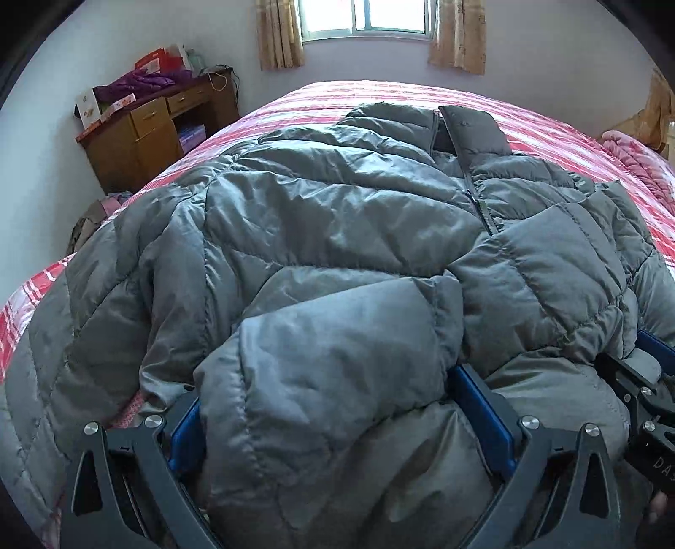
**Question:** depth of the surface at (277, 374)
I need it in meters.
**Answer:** 0.066 meters

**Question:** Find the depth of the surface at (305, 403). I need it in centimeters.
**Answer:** 6.2 centimeters

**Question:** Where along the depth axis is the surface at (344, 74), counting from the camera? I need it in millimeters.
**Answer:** 1331 millimeters

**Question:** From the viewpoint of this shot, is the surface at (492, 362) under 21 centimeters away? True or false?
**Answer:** true

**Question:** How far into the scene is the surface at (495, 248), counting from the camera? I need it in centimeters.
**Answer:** 10.5 centimeters

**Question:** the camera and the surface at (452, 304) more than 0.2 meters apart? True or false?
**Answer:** false

